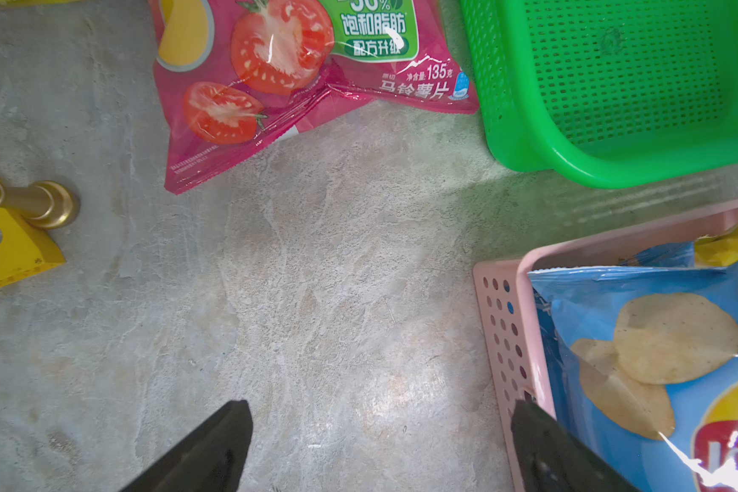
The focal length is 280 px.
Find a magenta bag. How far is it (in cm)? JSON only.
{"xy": [268, 63], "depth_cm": 14.6}
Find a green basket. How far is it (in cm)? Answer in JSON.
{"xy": [641, 82], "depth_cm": 29.2}
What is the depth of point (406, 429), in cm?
23.9
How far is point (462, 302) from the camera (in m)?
0.25
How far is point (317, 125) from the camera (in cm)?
22.3
